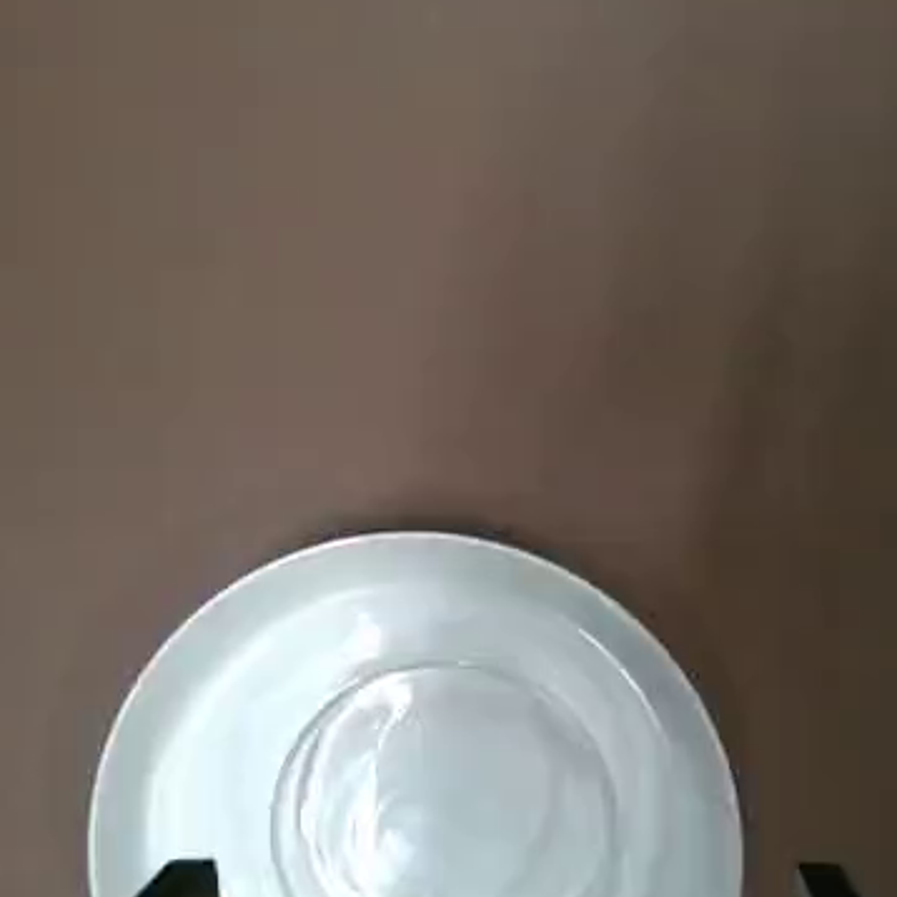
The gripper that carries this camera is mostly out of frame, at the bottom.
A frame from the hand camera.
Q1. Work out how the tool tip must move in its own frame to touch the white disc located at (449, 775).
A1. left 0.026 m, down 0.026 m, forward 0.120 m

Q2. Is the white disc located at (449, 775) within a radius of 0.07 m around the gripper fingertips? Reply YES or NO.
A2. NO

